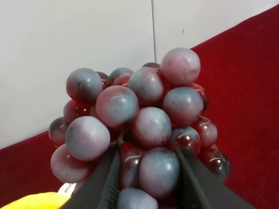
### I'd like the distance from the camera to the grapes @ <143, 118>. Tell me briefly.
From where the picture was taken, the grapes @ <143, 118> is about 109 millimetres away.

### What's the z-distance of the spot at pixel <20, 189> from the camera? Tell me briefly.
Measured from the camera, the spot at pixel <20, 189> is 410 millimetres away.

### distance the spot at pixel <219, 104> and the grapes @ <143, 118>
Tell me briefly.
The straight-line distance between the spot at pixel <219, 104> and the grapes @ <143, 118> is 403 millimetres.

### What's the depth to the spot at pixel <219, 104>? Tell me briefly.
The spot at pixel <219, 104> has a depth from the camera of 486 millimetres.

